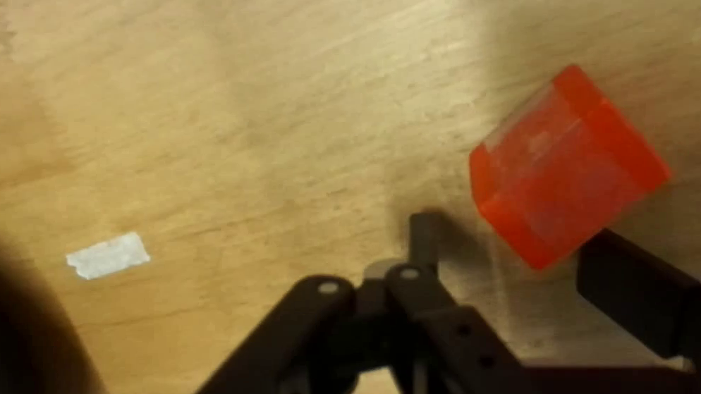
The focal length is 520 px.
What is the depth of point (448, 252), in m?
0.17
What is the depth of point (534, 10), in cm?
13.9
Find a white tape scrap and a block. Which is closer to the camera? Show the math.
White tape scrap: pixel (108, 256), depth ≈ 20.8 cm
Block: pixel (565, 171), depth ≈ 10.6 cm
Comparison: 10.6 < 20.8
Closer: block
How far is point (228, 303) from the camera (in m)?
0.20
